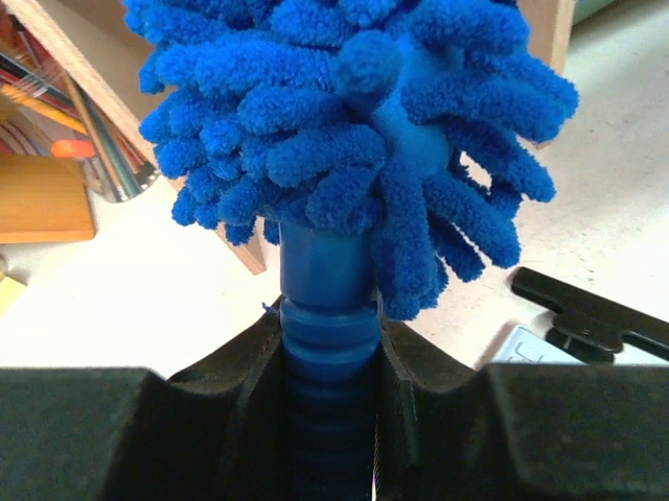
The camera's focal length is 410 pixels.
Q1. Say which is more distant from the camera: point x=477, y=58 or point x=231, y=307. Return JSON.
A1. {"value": "point x=231, y=307"}

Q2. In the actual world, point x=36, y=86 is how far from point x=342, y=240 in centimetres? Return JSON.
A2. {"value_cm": 40.1}

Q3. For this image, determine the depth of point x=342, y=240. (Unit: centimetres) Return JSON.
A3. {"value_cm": 8.7}

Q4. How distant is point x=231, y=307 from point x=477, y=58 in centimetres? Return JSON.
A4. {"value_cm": 29.3}

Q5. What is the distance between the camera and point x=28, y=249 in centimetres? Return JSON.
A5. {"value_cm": 46.0}

